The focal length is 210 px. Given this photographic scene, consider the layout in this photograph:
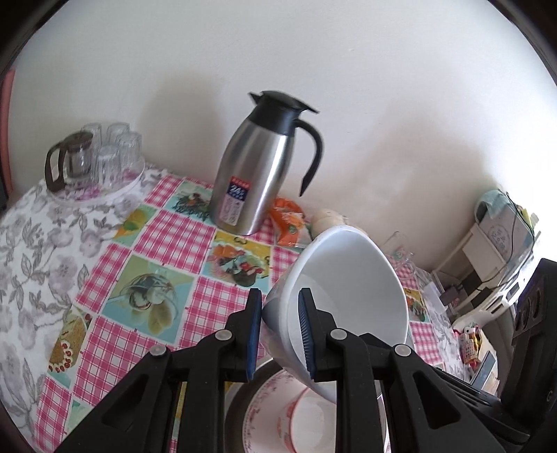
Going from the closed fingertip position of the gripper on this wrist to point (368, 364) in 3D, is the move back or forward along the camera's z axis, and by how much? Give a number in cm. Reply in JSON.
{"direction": "back", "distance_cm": 7.1}

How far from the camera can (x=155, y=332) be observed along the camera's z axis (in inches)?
9.11

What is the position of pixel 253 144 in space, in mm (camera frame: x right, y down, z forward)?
(-39, -156, 325)

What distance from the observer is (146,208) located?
14.70 inches

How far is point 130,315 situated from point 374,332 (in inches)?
11.53

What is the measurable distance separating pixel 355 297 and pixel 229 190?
28.6 cm

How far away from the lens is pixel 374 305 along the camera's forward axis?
16.1cm

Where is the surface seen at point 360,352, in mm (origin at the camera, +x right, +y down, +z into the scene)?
(30, 41, 65)

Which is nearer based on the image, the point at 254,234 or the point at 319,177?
the point at 254,234

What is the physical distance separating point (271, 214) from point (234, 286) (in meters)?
0.20

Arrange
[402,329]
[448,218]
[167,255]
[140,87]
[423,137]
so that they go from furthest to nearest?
[448,218] → [423,137] → [140,87] → [167,255] → [402,329]

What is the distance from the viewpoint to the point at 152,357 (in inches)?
2.38

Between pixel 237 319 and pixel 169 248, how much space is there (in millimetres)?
295

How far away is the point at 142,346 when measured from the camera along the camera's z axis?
0.21 meters

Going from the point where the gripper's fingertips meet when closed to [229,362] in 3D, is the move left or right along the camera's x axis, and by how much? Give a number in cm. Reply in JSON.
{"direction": "left", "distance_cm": 1.7}

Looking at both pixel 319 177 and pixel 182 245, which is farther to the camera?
pixel 319 177

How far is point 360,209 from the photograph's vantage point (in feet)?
1.93

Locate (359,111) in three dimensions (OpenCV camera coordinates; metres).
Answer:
(0.193, -0.303, 0.411)

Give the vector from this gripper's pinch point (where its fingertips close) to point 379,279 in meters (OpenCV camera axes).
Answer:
(0.084, -0.002, 0.029)

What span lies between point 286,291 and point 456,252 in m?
0.92

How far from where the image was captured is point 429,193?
534mm

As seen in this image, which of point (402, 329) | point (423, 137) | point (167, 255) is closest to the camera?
point (402, 329)

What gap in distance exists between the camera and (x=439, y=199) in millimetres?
542

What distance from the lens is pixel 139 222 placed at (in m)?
0.34

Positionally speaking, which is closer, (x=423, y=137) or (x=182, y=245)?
(x=182, y=245)

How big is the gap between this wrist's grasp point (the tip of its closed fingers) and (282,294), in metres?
0.03

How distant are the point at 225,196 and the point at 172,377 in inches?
13.80
